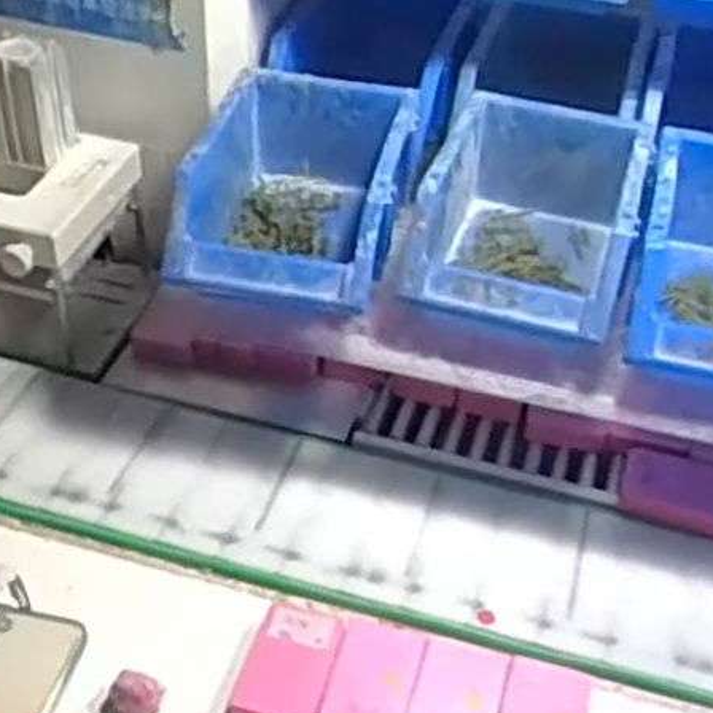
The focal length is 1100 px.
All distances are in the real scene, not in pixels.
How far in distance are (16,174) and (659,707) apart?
538 millimetres

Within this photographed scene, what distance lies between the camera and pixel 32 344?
0.793 meters

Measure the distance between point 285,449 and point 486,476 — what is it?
5.12 inches

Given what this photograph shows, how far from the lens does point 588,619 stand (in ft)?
1.983

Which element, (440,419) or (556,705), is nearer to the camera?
(556,705)

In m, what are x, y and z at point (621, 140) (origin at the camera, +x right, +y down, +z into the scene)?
(0.168, -0.136, 0.696)

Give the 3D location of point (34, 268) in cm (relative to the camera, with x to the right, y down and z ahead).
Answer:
(-20.8, -5.7, 71.2)

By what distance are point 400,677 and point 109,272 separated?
0.428 m

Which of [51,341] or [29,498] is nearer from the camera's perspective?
[29,498]

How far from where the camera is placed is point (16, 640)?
58.5 centimetres

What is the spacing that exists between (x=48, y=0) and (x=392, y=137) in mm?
274

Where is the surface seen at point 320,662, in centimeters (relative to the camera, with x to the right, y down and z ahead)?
(-1.9, 16.1, 57.3)

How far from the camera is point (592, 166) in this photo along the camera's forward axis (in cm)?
71.7

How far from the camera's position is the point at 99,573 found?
2.093 feet

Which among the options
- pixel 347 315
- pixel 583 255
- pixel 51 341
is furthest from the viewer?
pixel 51 341

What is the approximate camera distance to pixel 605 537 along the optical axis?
2.134 ft

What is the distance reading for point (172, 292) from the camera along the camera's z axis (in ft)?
2.139

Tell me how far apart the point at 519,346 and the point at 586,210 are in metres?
0.148

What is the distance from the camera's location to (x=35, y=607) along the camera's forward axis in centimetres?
62.6

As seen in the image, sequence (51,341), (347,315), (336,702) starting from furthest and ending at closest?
(51,341) → (347,315) → (336,702)

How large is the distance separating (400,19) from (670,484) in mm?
544

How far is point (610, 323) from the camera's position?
60.0cm
